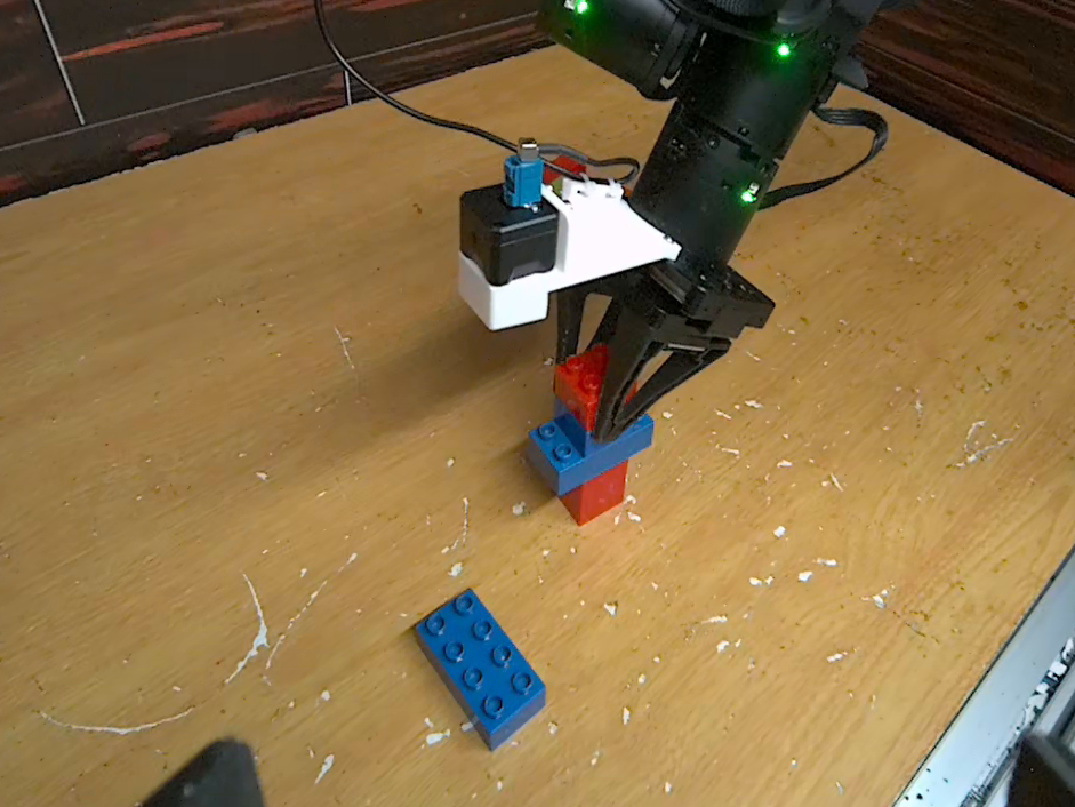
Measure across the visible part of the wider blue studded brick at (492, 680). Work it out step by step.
Actual size ≈ 6.6 cm
Edges: (441, 606), (523, 725)
Apparent size = √((523 − 441)² + (725 − 606)²) = 145 px
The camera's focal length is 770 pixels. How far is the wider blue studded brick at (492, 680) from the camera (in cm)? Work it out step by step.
Depth = focal length × actual size / apparent size = 770 × 6.6 / 145 = 35.0 cm
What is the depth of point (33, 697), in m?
0.349
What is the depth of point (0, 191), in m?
0.589
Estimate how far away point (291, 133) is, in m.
0.694
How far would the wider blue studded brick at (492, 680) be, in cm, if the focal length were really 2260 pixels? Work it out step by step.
Depth = focal length × actual size / apparent size = 2260 × 6.6 / 145 = 102.9 cm
